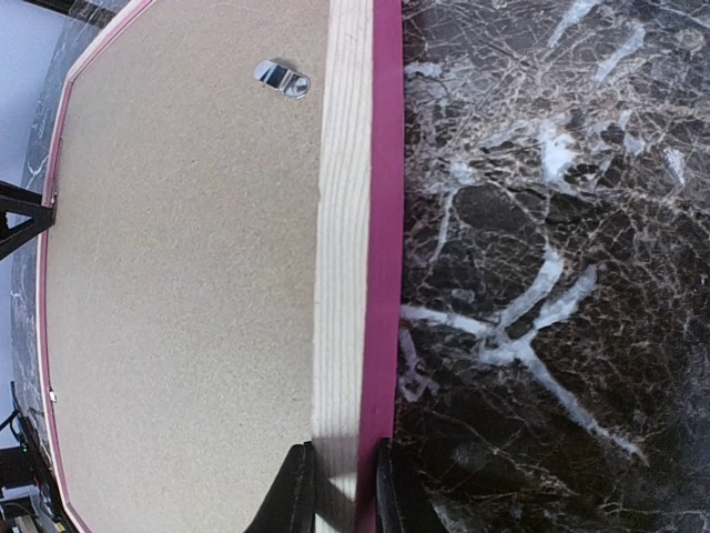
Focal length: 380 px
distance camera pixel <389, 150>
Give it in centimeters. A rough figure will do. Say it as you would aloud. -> Nine centimetres
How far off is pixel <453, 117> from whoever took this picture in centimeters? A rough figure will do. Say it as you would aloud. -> Nine centimetres
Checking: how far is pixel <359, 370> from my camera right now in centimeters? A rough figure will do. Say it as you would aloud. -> Eight centimetres
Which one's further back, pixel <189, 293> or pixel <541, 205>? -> Pixel <189, 293>
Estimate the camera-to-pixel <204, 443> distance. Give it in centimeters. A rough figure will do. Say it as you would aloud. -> Thirteen centimetres
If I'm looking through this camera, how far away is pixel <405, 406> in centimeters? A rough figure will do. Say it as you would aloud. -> Ten centimetres
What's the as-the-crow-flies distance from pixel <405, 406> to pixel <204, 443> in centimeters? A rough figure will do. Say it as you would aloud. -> Nine centimetres
